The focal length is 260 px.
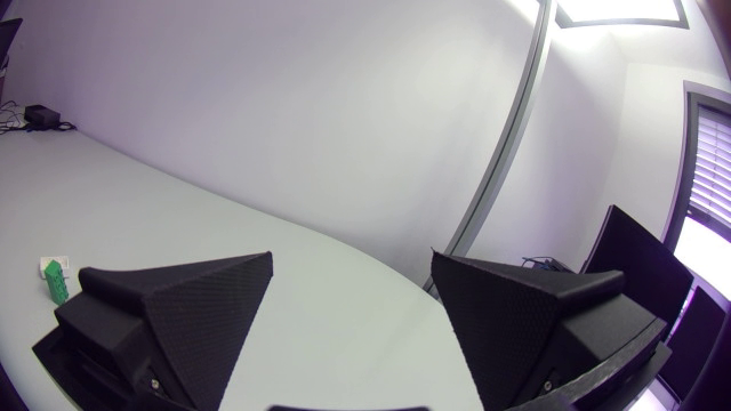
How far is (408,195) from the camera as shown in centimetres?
92.2

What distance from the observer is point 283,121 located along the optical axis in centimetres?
77.1

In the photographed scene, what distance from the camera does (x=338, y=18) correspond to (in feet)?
2.296

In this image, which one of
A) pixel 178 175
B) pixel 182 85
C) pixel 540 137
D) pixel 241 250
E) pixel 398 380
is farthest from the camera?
pixel 540 137

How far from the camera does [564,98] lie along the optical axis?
92.5cm

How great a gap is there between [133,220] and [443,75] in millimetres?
1020

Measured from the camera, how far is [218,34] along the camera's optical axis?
2.101 ft

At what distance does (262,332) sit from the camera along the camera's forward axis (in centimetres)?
37.2

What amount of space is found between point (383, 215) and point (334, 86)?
0.474 metres

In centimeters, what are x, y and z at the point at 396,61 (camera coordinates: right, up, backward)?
(13.5, 43.1, -77.2)

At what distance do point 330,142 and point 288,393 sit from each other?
699 millimetres

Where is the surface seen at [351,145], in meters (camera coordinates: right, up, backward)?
(-0.015, 0.151, -0.832)

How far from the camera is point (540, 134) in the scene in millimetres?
950

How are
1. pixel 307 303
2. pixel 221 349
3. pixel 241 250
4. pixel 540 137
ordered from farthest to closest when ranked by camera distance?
1. pixel 540 137
2. pixel 241 250
3. pixel 307 303
4. pixel 221 349

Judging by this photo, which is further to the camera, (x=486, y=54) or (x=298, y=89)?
(x=486, y=54)

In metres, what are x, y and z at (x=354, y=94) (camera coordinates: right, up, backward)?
(-0.004, 0.311, -0.785)

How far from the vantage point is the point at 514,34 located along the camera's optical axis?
79.8 centimetres

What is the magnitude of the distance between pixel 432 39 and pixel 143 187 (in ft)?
3.423

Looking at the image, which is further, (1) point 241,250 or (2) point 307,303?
(1) point 241,250

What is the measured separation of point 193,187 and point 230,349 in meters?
0.839

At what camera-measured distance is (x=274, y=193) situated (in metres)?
0.834

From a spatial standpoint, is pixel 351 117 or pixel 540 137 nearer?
pixel 351 117

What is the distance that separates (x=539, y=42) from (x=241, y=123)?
1027 mm
